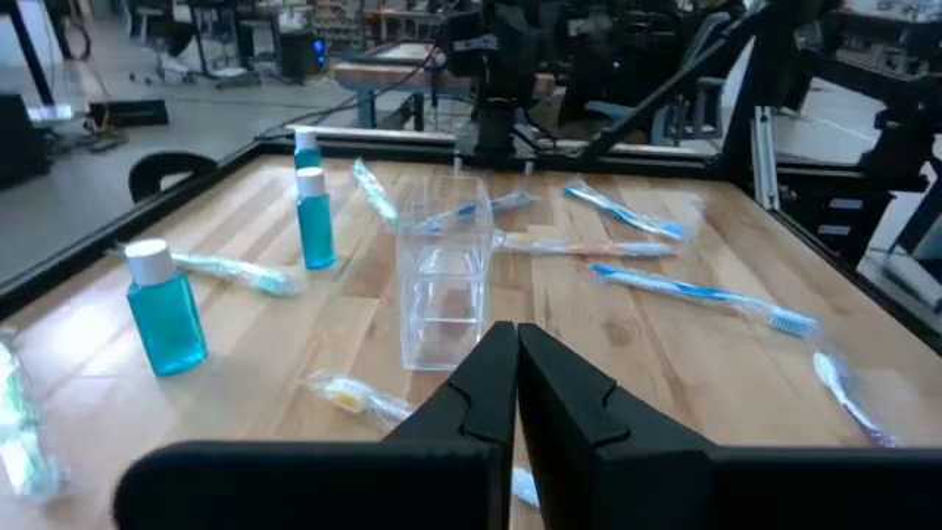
How distant is the small blue bottle at [162, 302] from the gripper fingertips?
Answer:
28.1 cm
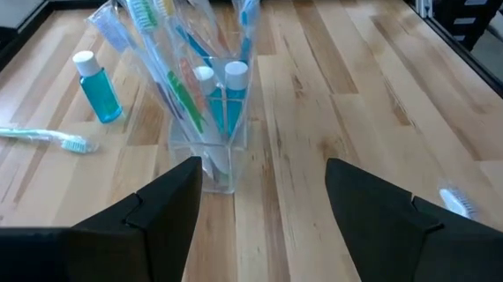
How distant is the white cap at [88, 66] from the gripper fingertips?
Answer:
28.3 cm
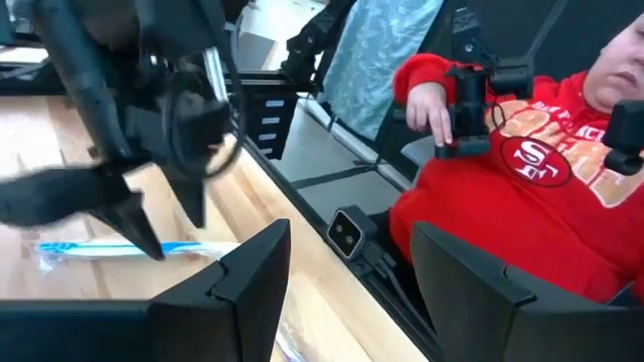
How distant is the red sweatshirt at [530, 200] from the gripper fingertips?
Answer:
41.2 cm
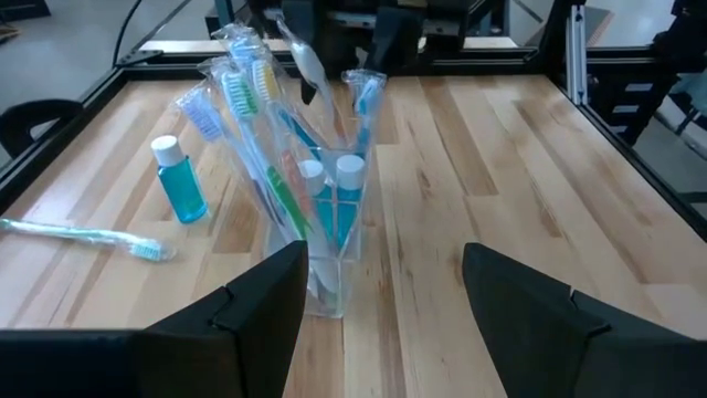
How distant is the toothbrush at [148, 249] from the gripper fingertips?
Answer:
30.2 cm
